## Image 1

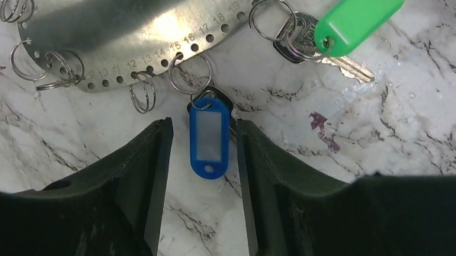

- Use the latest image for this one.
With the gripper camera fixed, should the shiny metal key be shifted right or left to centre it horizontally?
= left
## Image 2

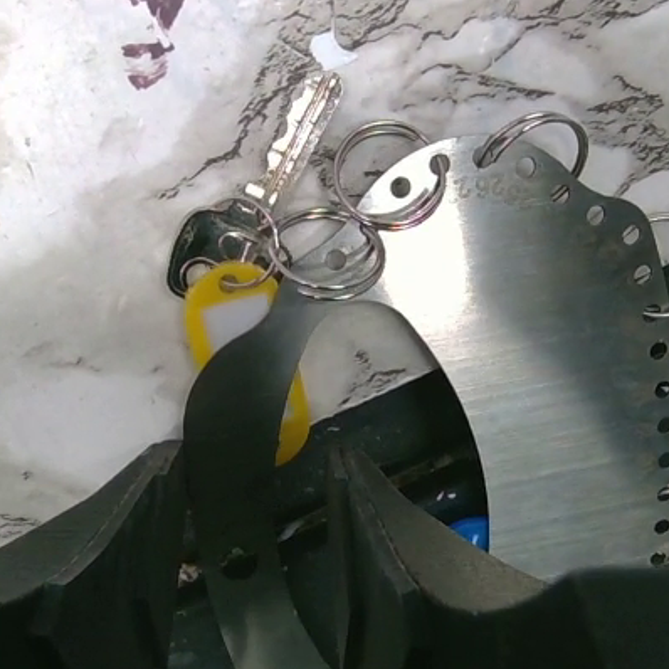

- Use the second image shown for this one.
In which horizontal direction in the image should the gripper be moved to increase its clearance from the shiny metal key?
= right
